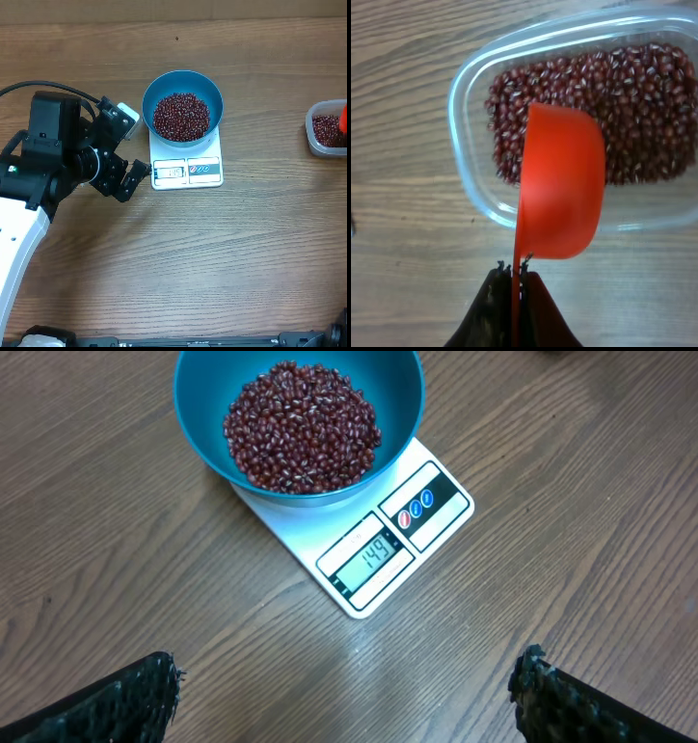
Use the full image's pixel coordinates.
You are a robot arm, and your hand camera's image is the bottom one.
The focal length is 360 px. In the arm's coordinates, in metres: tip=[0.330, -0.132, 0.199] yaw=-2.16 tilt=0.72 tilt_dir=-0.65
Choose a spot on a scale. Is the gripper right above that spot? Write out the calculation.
Scale: pixel (376, 552)
Where the gripper would land: (335, 654)
Gap right in the picture ≈ 0.032 m
Gap up in the picture ≈ 0.082 m
Picture right, in the arm's axes = (cos(yaw), sin(yaw)) = (cos(-2.16), sin(-2.16)) = (-0.556, -0.831)
Picture up, in the arm's axes = (-sin(yaw), cos(yaw)) = (0.831, -0.556)
Move = gap right * picture right + gap up * picture up = 0.032 * (-0.556, -0.831) + 0.082 * (0.831, -0.556) = (0.050, -0.072) m
New position = tip + move = (0.330, -0.132) + (0.050, -0.072) = (0.380, -0.204) m
Distance to move = sqrt(0.050^2 + (-0.072)^2) = 0.088 m
Lined up (within 0.02 m)? 0.088 >= 0.02, so no
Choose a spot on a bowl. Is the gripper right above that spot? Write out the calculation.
Bowl: pixel (209, 416)
Where the gripper would land: (335, 654)
Gap right in the picture ≈ -0.101 m
Gap up in the picture ≈ 0.171 m
Picture right, in the arm's axes = (cos(yaw), sin(yaw)) = (cos(-2.16), sin(-2.16)) = (-0.556, -0.831)
Picture up, in the arm's axes = (-sin(yaw), cos(yaw)) = (0.831, -0.556)
Move = gap right * picture right + gap up * picture up = -0.101 * (-0.556, -0.831) + 0.171 * (0.831, -0.556) = (0.198, -0.011) m
New position = tip + move = (0.330, -0.132) + (0.198, -0.011) = (0.528, -0.143) m
Distance to move = sqrt(0.198^2 + (-0.011)^2) = 0.198 m
Lined up (within 0.02 m)? 0.198 >= 0.02, so no
